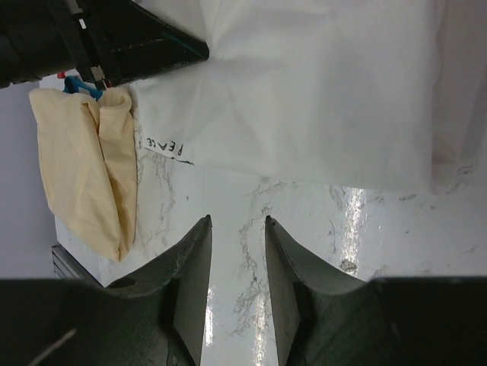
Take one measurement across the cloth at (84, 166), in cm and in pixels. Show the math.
Real size ~ 22.0 cm
Edge pixels: (80, 94), (90, 248)
Size in pixels = sqrt((90 - 80)**2 + (248 - 94)**2) = 154 px
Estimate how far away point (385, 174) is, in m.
0.16
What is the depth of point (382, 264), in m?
0.19
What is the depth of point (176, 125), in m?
0.27
